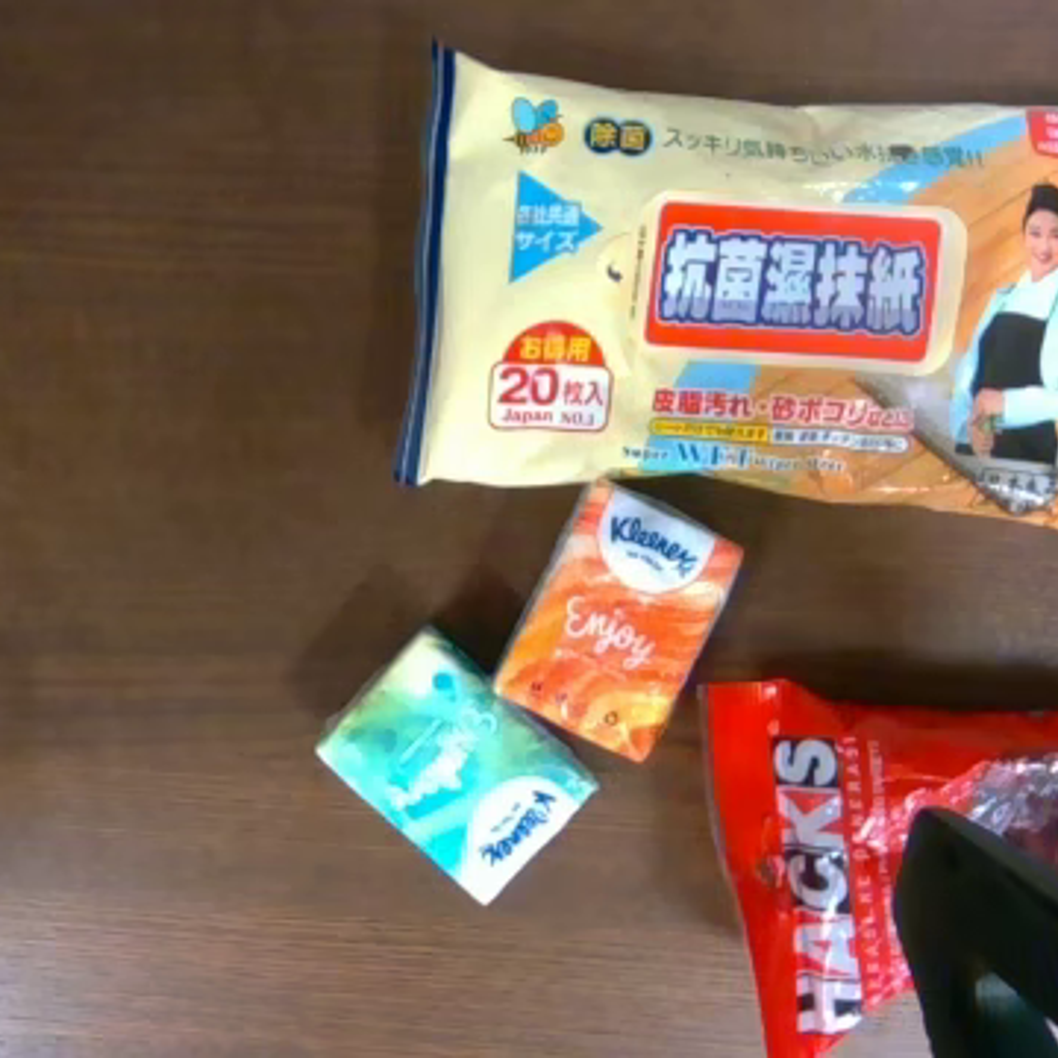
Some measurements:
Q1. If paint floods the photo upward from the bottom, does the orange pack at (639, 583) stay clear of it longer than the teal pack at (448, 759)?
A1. yes

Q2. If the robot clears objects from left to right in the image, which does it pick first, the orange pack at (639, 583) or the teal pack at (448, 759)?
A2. the teal pack

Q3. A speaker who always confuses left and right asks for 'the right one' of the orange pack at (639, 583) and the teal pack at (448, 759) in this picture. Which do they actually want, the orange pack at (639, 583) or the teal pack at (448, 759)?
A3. the teal pack

